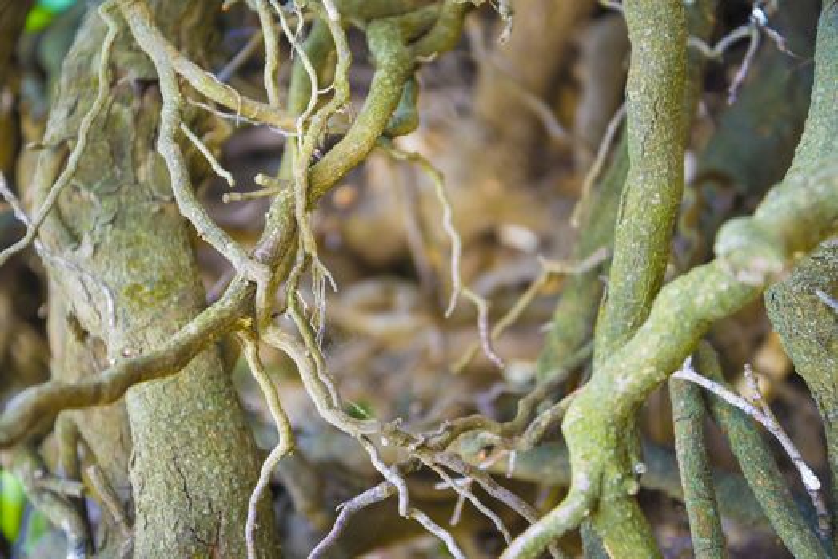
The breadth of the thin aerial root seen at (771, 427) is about 0.01 meters.
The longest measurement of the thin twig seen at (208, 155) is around 0.08 meters.
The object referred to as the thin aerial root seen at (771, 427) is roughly 0.21 meters long.
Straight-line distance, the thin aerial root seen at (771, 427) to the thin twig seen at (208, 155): 0.60 meters.
